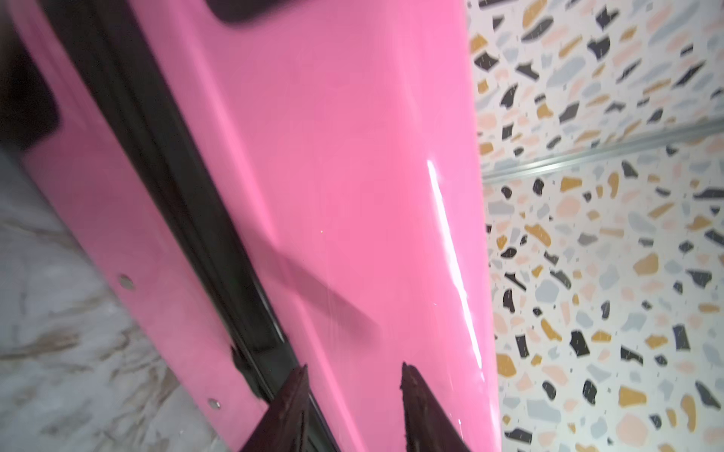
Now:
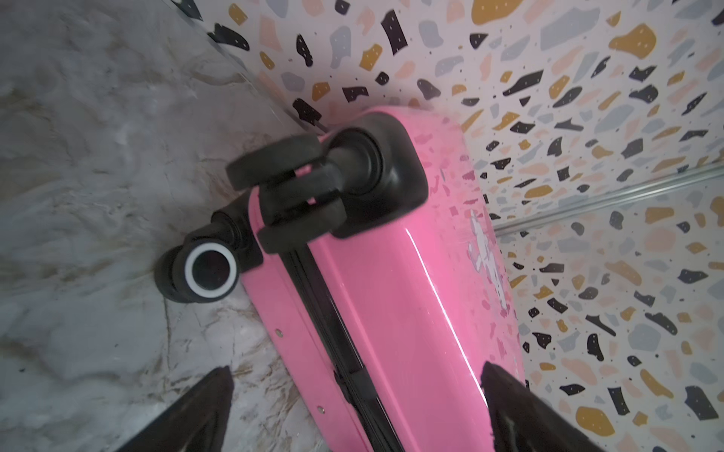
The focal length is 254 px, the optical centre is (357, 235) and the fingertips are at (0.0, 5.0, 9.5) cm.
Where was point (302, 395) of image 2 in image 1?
[183, 382]
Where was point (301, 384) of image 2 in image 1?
[178, 368]
